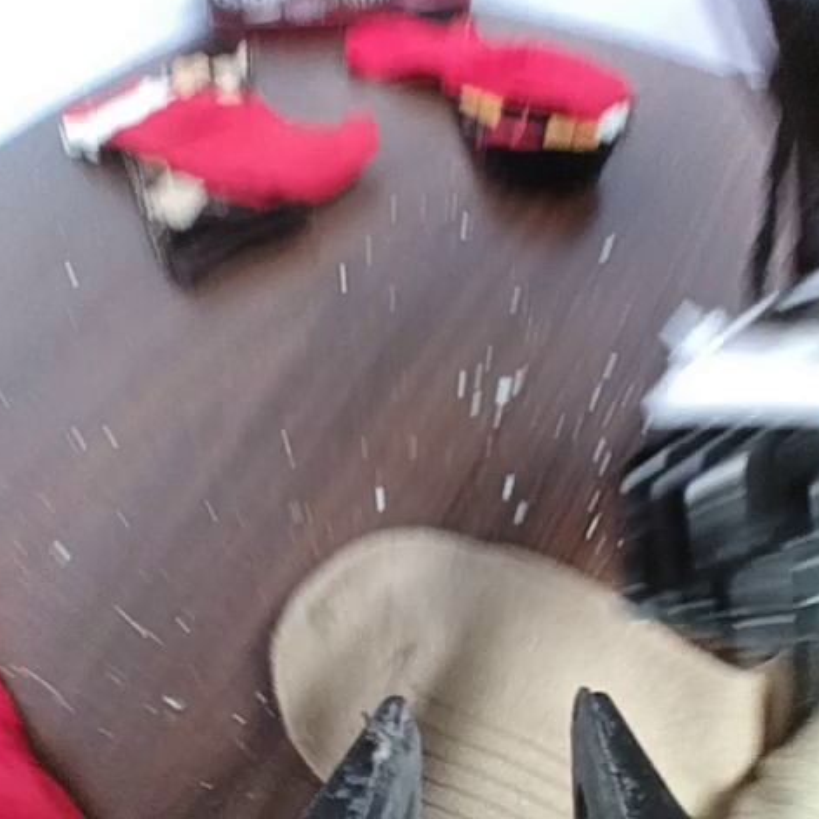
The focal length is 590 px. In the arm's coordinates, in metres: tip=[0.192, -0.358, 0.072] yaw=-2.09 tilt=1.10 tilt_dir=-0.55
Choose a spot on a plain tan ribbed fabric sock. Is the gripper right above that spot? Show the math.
Plain tan ribbed fabric sock: pixel (486, 635)
Spot straight below the gripper: (482, 750)
Gap right in the picture ≈ 0.000 m
Gap up in the picture ≈ 0.034 m
Picture right, in the arm's axes = (cos(yaw), sin(yaw)) = (cos(-2.09), sin(-2.09)) = (-0.496, -0.868)
Picture up, in the arm's axes = (-sin(yaw), cos(yaw)) = (0.868, -0.496)
Move = gap right × picture right + gap up × picture up = 0.000 × (-0.496, -0.868) + 0.034 × (0.868, -0.496) = (0.030, -0.017) m
Goal = tip + move = (0.192, -0.358) + (0.030, -0.017) = (0.222, -0.375) m
Distance to move = √(0.030² + (-0.017)²) = 0.034 m
Lined up (within 0.02 m)? 0.034 ≥ 0.02, so no
